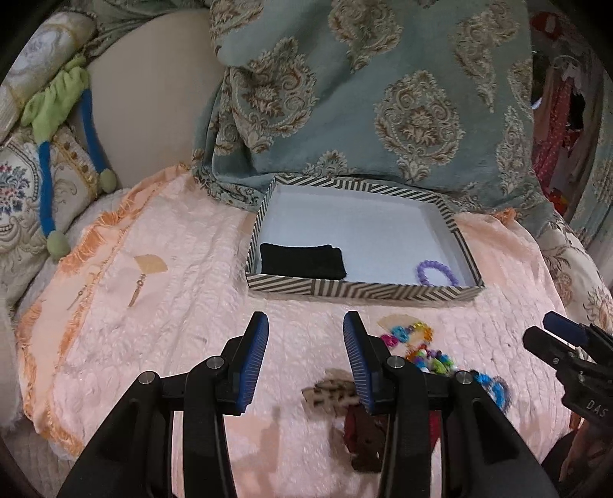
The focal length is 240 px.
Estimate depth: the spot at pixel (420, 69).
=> 34.2 cm.
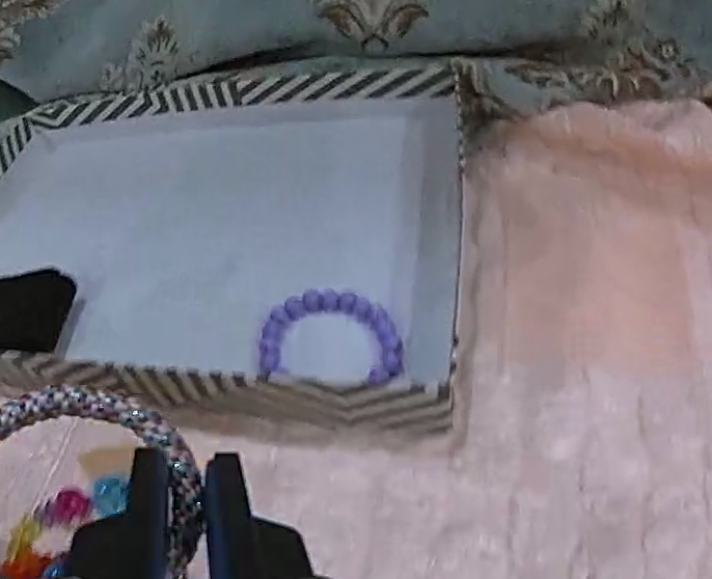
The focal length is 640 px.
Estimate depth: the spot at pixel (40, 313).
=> 31.2 cm.
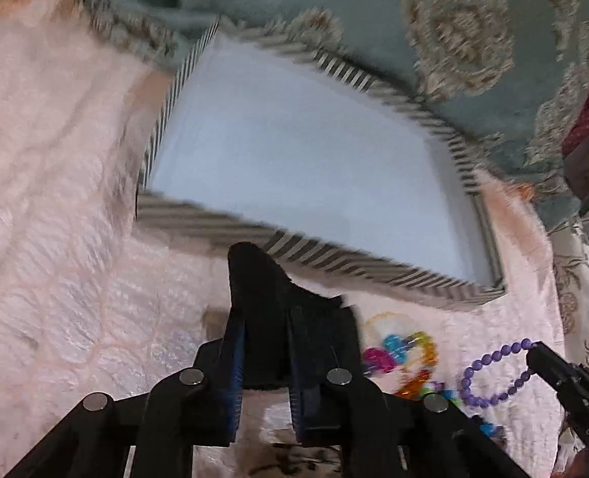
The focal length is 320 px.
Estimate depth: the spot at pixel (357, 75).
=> 31.2 cm.
